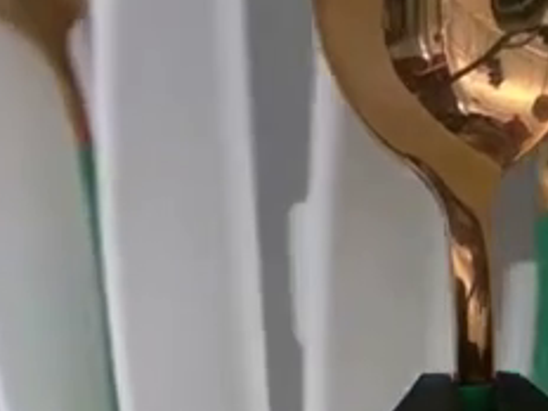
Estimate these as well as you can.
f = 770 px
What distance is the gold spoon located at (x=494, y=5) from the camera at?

9.8 cm

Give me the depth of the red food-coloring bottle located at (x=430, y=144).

Can't see any red food-coloring bottle

